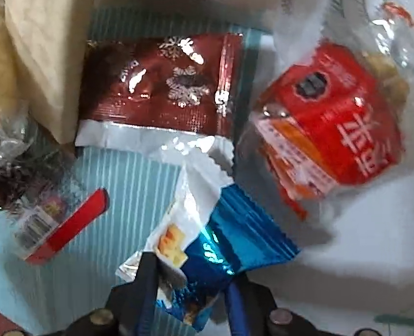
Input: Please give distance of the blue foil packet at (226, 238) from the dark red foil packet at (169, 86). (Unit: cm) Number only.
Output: 5.8
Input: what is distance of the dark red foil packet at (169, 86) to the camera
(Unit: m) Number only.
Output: 0.106
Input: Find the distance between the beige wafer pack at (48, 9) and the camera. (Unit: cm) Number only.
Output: 8.2
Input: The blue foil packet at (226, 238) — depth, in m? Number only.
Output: 0.097
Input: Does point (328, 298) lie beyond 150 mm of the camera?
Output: no
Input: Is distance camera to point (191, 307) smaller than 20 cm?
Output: yes
